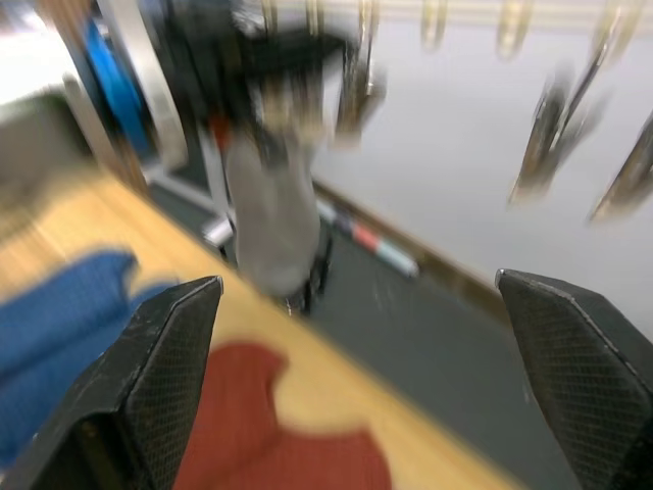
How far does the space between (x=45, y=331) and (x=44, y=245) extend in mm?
118

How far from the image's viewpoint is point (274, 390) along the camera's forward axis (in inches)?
12.04

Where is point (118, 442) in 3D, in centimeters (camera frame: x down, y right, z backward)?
(3.0, -3.1, -5.8)

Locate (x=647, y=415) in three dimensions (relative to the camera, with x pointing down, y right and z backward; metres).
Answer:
(0.025, 0.047, -0.057)

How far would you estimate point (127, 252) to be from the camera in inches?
15.00

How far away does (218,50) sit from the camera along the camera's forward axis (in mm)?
174

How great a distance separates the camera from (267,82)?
19.3 cm

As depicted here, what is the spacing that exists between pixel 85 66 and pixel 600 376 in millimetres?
191

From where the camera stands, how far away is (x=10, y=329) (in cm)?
31.2

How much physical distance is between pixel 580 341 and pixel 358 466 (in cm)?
24.1

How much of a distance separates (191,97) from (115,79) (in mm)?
32

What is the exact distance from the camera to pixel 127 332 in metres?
0.07

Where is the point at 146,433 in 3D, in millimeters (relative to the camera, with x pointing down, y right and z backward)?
(30, -29, -62)

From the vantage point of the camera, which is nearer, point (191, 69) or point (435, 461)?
point (191, 69)

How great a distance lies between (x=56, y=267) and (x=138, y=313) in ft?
1.22

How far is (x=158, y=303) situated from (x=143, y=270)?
0.34 meters

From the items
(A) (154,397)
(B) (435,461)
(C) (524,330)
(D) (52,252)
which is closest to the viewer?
(A) (154,397)

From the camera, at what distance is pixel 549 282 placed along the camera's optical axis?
9.0cm

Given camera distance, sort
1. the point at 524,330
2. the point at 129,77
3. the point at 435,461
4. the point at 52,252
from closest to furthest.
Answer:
the point at 524,330, the point at 129,77, the point at 435,461, the point at 52,252

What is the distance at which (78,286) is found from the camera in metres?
0.35

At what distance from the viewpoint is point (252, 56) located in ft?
0.60

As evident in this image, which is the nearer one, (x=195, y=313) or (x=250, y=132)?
(x=195, y=313)

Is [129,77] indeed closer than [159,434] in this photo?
No
